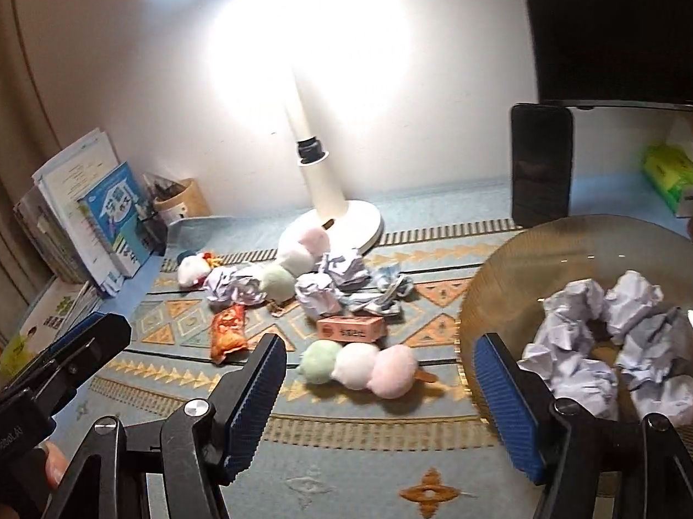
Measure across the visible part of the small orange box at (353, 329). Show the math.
Real size ≈ 6.9 cm
Opposite edges: (317, 329), (388, 329)
Size in pixels = 388 - 317 = 71 px
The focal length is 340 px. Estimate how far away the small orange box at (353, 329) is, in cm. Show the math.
Distance = focal length × real size / size in pixels = 340 × 6.9 / 71 = 33.0 cm
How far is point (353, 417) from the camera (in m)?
0.268
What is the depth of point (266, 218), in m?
0.591
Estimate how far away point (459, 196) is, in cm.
49.9
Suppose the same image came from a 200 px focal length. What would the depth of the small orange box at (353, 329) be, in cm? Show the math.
Distance = focal length × real size / size in pixels = 200 × 6.9 / 71 = 19.4 cm
